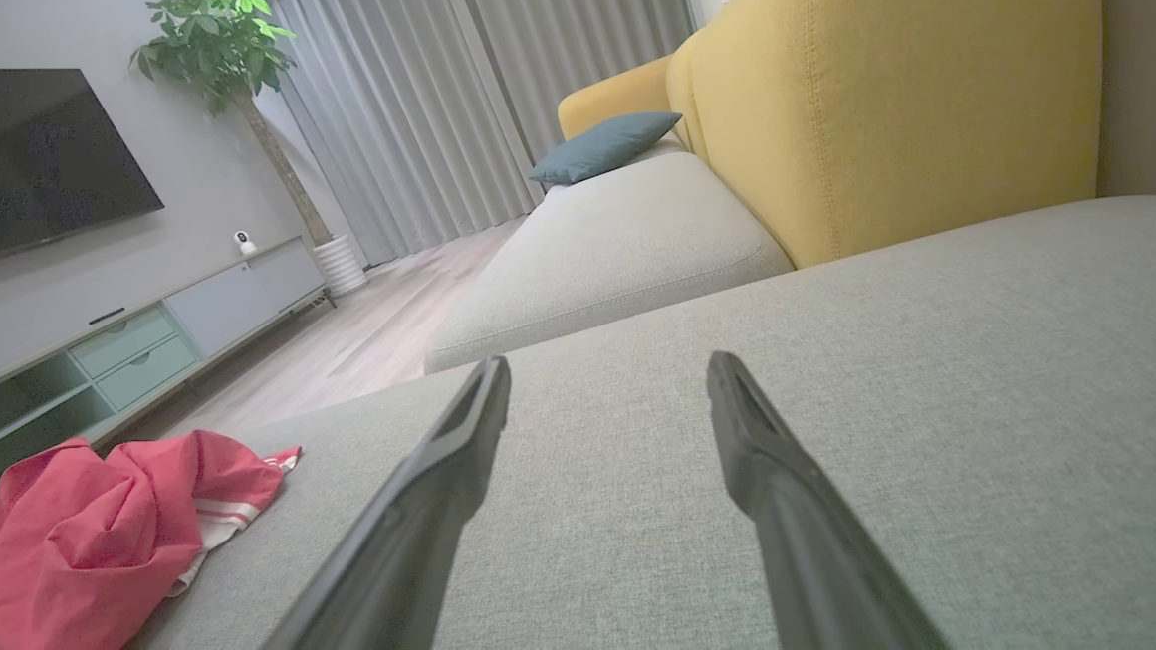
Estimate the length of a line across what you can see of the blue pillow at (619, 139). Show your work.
Real size ≈ 53.2 cm
Edges: (540, 181), (671, 112)
Size in the image = √((671 − 540)² + (181 − 112)²) = 148 px
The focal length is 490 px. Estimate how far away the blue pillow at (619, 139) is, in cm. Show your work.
Distance = focal length × real size ÷ size in the image = 490 × 53.2 ÷ 148 = 176.1 cm
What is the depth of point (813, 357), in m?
0.304
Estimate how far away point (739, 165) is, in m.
0.925
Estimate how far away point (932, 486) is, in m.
0.202
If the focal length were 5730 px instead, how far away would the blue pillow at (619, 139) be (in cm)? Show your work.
Distance = focal length × real size ÷ size in the image = 5730 × 53.2 ÷ 148 = 2059.7 cm
